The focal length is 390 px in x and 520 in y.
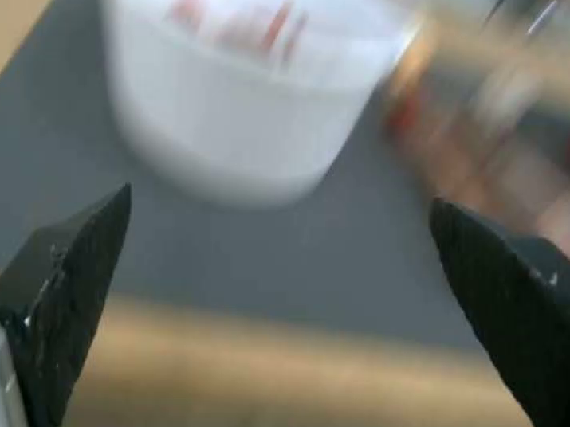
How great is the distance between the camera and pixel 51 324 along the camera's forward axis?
0.08 metres

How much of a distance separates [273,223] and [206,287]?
0.07 metres

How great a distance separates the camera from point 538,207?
385 millimetres

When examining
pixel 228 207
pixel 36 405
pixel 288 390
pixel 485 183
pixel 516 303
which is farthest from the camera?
pixel 485 183

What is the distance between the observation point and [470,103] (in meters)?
0.53

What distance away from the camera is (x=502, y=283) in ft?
0.33

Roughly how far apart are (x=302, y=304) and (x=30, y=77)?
0.766ft

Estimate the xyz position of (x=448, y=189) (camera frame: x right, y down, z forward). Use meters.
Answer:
(0.145, -0.016, 0.362)

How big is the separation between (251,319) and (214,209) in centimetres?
6.7

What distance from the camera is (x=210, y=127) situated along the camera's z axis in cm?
23.0

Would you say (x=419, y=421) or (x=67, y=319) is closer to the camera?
(x=67, y=319)

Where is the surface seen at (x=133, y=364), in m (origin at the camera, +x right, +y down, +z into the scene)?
(-0.073, 0.055, 0.181)

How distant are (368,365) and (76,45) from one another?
0.971ft

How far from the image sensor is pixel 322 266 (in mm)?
263

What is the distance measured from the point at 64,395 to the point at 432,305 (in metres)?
0.25

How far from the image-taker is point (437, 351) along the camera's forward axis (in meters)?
0.25

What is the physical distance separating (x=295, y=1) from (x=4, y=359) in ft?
1.11

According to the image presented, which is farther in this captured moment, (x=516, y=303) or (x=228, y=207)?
(x=228, y=207)

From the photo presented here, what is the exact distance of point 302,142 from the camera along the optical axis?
9.84 inches

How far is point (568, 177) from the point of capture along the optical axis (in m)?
0.48

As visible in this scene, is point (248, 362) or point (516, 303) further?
point (248, 362)

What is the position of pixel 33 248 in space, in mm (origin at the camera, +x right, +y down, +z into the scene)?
(-59, 6, 86)

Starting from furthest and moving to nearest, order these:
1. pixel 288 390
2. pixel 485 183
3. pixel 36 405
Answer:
pixel 485 183 > pixel 288 390 > pixel 36 405
